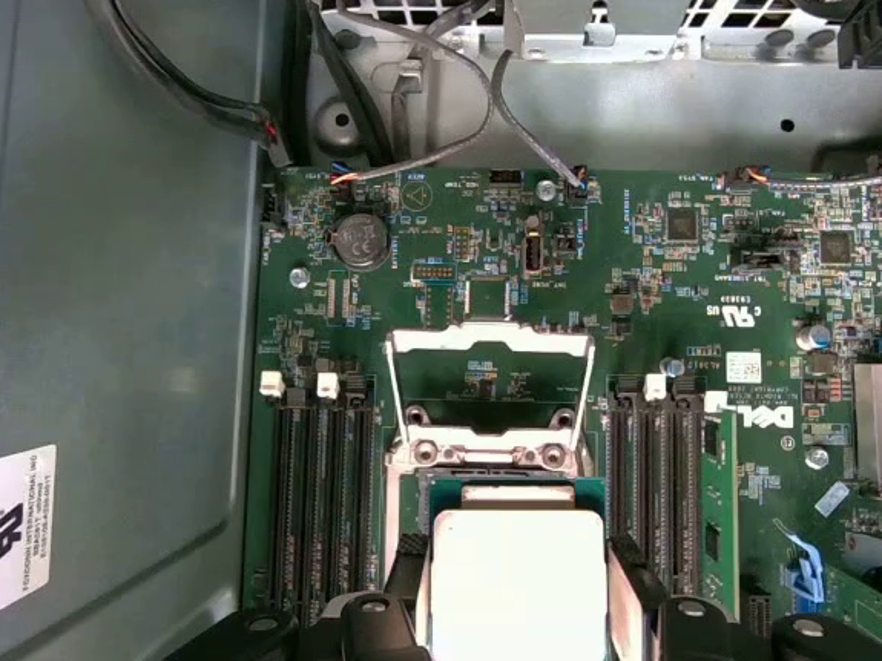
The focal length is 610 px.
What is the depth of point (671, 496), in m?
0.22
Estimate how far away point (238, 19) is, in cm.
21.8
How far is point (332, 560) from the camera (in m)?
0.22
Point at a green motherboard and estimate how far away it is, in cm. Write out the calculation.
Position in the image: (750, 296)
Endpoints: (253, 400), (854, 416)
Apparent span = √((854 − 253)² + (416 − 400)²) = 601 px
Physical span ≈ 22.5 cm
Depth = focal length × physical span ÷ apparent span = 610 × 22.5 ÷ 601 = 22.8 cm
